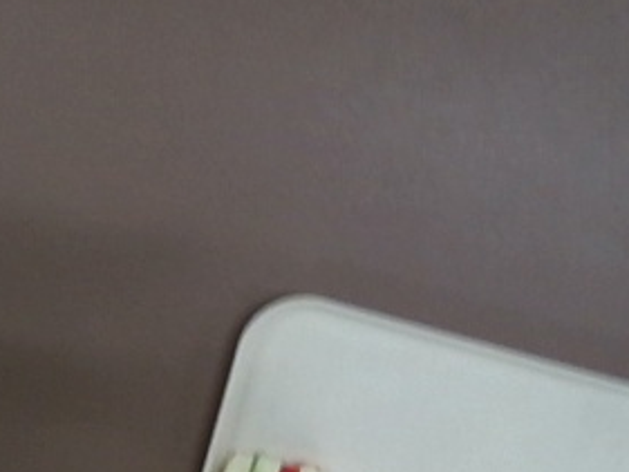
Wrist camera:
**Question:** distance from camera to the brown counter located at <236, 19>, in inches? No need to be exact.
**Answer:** Somewhere near 17 in.

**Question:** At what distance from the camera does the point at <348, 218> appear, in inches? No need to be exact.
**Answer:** The point at <348, 218> sits about 17 in away.

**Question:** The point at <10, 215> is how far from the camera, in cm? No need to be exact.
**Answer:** Close to 43 cm.

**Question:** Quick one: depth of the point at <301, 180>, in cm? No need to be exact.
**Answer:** Maybe 43 cm.

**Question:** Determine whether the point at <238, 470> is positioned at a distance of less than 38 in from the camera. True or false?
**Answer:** true

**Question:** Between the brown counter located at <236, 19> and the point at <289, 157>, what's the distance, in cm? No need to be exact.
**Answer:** 7 cm

